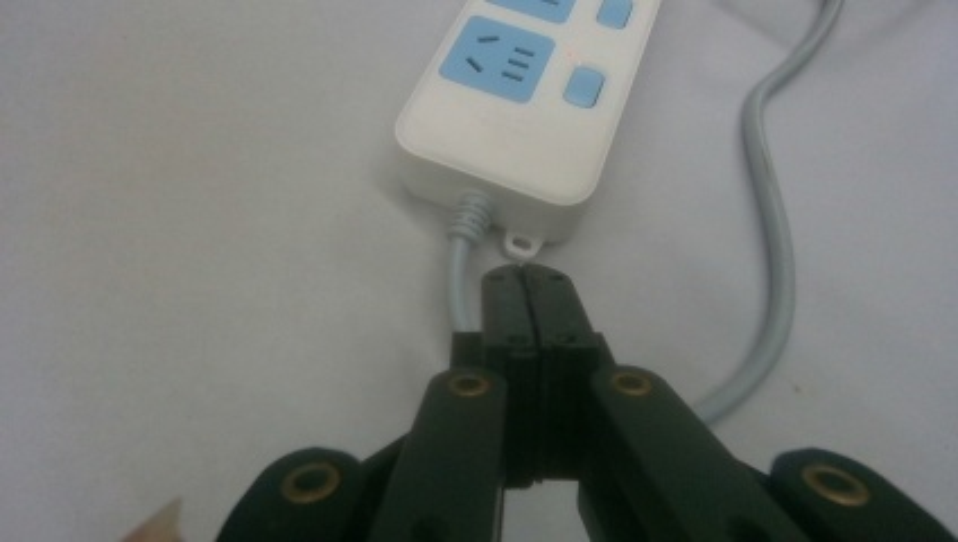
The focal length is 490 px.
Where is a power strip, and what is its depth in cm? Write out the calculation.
Location: (509, 116)
Edge pixels: (437, 54), (610, 141)
Apparent span = √((610 − 437)² + (141 − 54)²) = 194 px
Actual span ≈ 6.9 cm
Distance from the camera = focal length × actual span / apparent span = 490 × 6.9 / 194 = 17.4 cm
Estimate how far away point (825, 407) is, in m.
0.16
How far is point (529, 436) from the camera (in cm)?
7.9
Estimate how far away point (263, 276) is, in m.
0.17
